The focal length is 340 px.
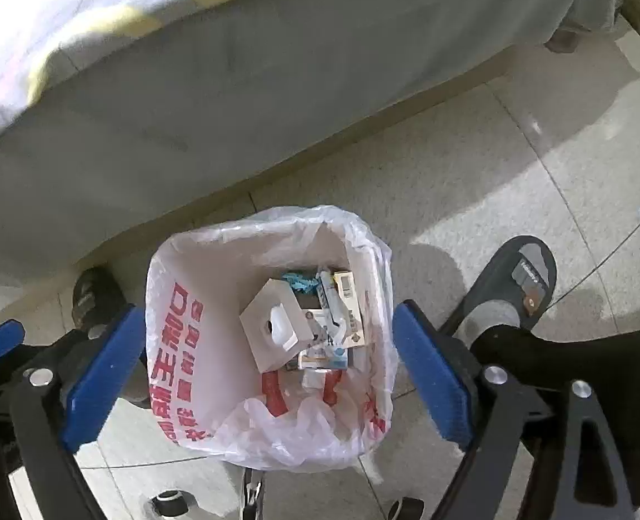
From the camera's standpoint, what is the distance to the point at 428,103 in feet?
1.709

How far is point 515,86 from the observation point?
522 mm

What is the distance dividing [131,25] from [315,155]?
42.5 centimetres

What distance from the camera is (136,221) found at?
340 mm

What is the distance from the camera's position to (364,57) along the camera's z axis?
0.253 m

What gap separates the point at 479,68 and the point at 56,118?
2.008 ft

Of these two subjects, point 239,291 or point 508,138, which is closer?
point 239,291

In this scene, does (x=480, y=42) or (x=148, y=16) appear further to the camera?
(x=480, y=42)

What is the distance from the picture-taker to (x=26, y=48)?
11.5 centimetres

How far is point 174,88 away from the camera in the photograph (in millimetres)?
189

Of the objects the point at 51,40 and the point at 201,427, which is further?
the point at 201,427

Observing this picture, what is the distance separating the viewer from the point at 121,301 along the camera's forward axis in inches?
21.33

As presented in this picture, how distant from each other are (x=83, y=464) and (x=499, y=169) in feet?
3.300

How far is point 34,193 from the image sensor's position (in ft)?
0.659

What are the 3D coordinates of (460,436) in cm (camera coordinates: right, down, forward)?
(3.4, 4.2, 6.9)

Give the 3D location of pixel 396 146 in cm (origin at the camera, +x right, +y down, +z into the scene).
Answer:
(13.1, -18.3, 53.9)

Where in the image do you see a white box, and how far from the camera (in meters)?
(275,340), 0.449 meters

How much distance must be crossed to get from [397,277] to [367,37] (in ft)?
1.151

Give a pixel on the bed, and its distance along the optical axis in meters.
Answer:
(216, 93), 0.215 meters
